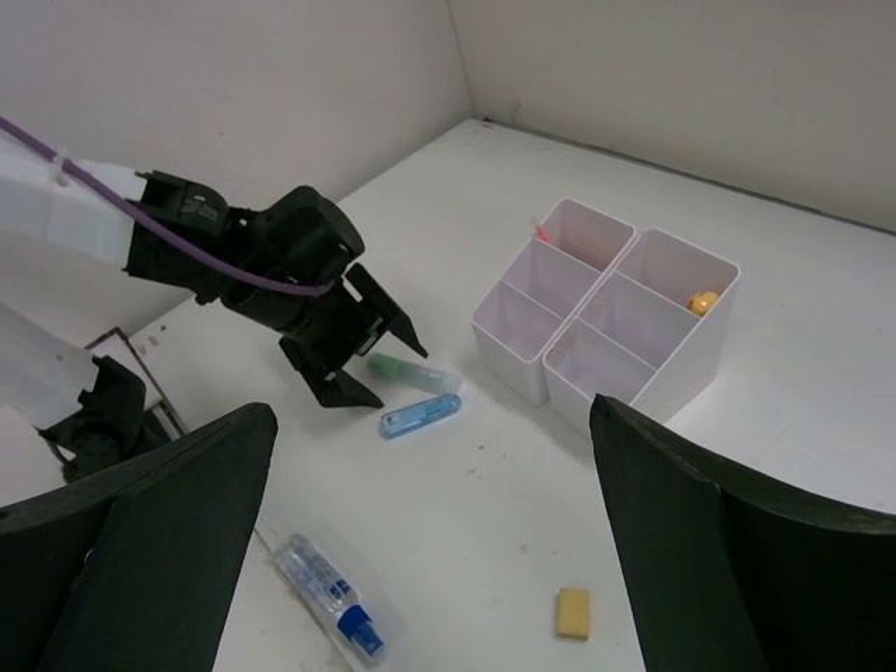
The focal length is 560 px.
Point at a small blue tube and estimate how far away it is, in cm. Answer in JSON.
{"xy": [415, 416], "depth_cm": 56.5}
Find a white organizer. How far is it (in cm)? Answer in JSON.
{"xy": [585, 318], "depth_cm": 50.7}
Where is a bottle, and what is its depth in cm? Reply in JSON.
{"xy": [331, 598], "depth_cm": 44.6}
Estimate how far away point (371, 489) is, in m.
0.531
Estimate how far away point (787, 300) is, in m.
0.574
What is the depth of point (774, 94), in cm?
62.8
